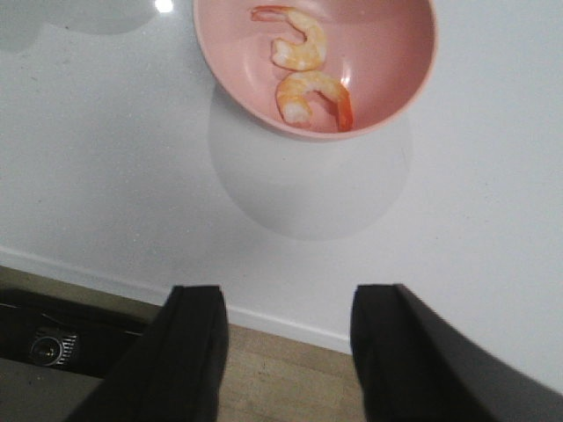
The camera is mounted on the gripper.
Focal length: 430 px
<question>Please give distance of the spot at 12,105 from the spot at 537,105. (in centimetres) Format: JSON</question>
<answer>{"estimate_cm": 35.2}</answer>
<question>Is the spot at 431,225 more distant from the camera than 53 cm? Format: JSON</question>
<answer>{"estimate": false}</answer>
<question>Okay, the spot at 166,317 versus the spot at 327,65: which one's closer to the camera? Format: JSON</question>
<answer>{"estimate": "spot at 166,317"}</answer>
